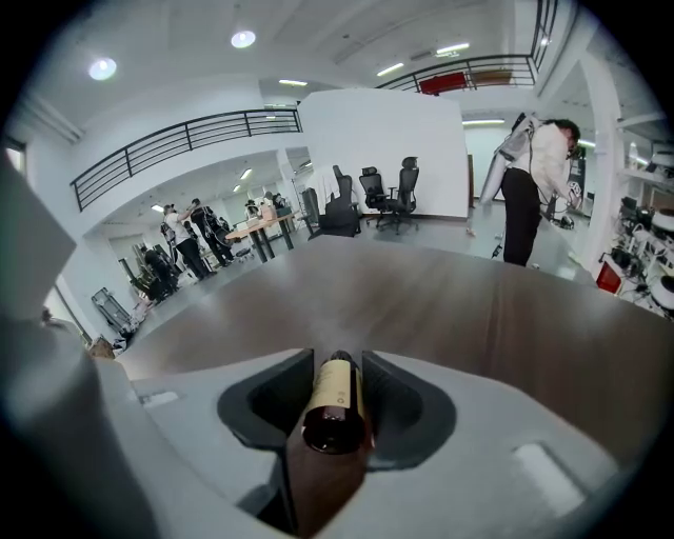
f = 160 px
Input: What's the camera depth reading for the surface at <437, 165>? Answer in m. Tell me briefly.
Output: Depth: 2.1 m.
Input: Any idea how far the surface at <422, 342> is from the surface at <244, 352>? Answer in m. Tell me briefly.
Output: Approximately 0.2 m.
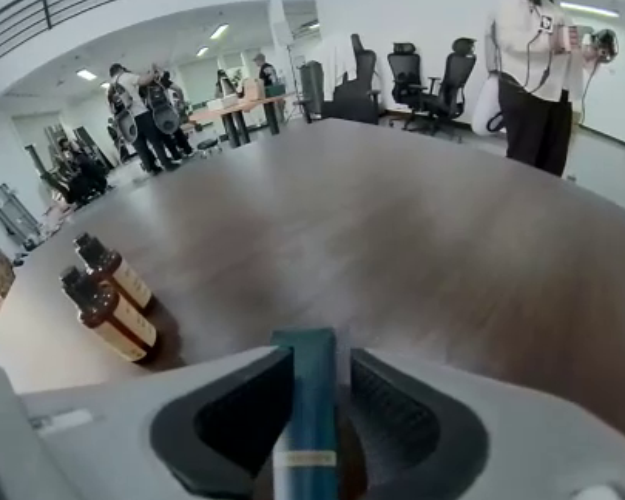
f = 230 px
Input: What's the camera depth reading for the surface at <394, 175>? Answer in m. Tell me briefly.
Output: Depth: 0.3 m.
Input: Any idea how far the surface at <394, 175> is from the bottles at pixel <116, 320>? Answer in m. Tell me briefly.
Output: Approximately 0.3 m.
